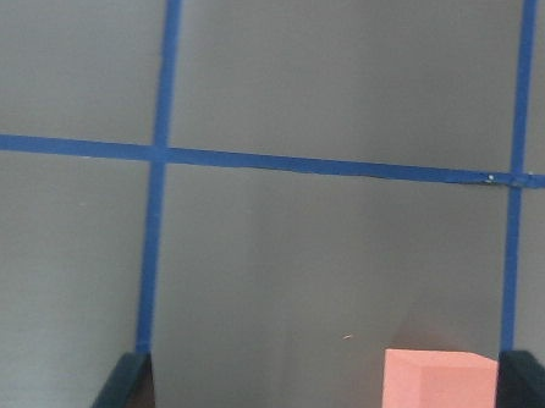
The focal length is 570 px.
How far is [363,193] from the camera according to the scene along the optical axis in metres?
0.369

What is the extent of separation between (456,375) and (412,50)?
21.5 centimetres

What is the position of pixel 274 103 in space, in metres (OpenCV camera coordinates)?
(0.001, -0.065, 0.371)

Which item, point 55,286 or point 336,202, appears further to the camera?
point 336,202

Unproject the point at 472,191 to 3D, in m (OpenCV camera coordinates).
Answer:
(0.135, -0.009, 0.381)

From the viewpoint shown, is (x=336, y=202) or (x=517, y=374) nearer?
(x=517, y=374)

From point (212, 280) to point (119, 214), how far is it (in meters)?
0.070

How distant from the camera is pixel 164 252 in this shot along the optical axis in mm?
348

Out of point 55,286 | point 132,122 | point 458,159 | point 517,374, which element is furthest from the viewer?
point 458,159

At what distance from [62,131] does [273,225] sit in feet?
0.467

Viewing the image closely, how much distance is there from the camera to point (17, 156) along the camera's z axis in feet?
1.141

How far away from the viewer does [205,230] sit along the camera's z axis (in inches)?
13.85

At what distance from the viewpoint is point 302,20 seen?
38.3 cm

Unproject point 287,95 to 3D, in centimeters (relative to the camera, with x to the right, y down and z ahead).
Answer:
(1.0, -7.0, 37.3)

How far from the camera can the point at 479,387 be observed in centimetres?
33.6

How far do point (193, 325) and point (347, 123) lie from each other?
0.536 ft

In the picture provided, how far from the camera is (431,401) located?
0.331 m

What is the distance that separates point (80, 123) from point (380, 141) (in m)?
0.192

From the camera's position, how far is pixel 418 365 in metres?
0.334

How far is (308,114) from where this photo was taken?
1.222 ft

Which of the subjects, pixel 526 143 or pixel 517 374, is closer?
pixel 517 374

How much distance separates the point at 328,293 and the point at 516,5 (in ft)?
0.804

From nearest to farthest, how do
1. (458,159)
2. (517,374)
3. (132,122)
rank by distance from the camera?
(517,374), (132,122), (458,159)
